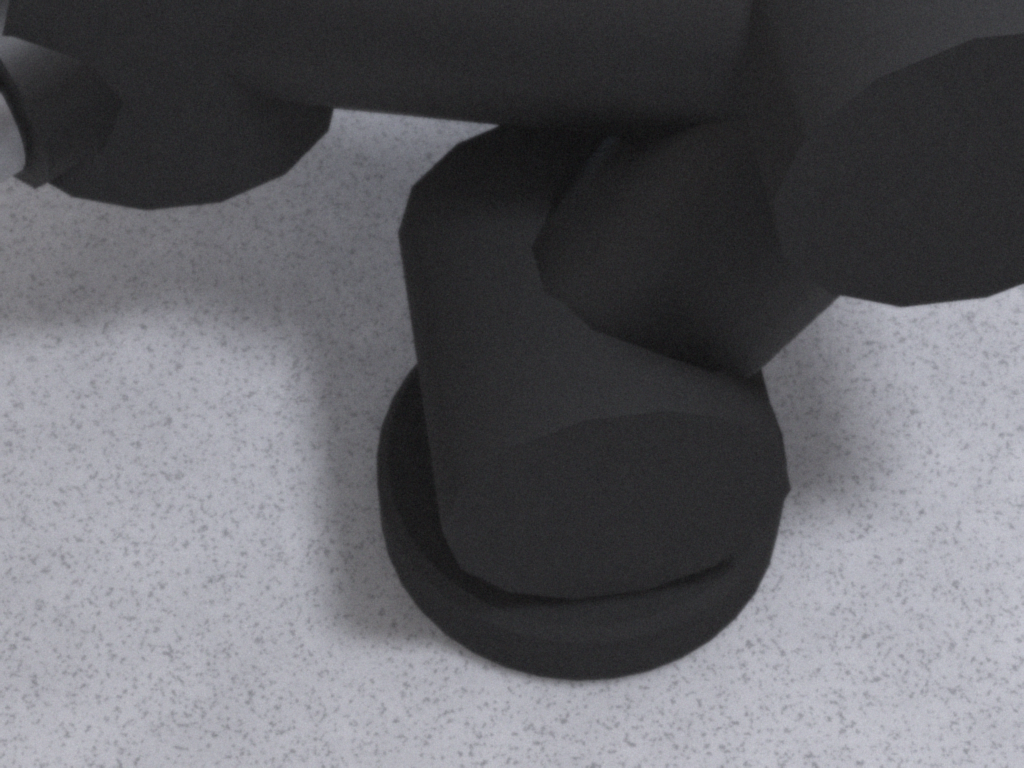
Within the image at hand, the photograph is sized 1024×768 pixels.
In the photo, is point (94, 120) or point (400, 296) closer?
point (94, 120)

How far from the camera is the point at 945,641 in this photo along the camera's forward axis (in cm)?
72.5

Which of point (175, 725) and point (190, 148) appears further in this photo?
point (175, 725)

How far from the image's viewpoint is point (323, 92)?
0.63 m

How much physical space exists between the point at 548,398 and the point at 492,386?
0.067 ft

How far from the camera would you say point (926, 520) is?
2.468 ft

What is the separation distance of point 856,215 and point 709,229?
0.178 ft

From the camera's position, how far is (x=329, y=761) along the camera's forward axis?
0.70 metres

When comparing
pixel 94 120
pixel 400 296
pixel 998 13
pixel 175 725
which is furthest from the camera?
pixel 400 296

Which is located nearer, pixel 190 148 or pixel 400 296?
pixel 190 148

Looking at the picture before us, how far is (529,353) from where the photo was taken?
2.043 ft

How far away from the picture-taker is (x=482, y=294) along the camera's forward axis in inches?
25.23

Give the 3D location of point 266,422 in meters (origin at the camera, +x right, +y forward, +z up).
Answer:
(-0.089, 0.775, -0.014)

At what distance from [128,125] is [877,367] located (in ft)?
0.97

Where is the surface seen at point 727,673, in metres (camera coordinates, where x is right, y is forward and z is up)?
(0.072, 0.719, -0.097)

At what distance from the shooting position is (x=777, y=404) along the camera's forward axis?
2.558ft

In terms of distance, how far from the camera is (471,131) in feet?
2.80

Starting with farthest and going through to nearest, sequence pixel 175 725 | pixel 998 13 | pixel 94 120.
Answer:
pixel 175 725
pixel 94 120
pixel 998 13

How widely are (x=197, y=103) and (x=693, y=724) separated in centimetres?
25.8

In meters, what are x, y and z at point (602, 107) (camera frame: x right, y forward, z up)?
(0.025, 0.586, 0.075)

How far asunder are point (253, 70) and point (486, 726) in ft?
0.75

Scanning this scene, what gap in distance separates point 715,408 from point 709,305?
0.03 meters

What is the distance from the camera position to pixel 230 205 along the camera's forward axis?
0.83 meters
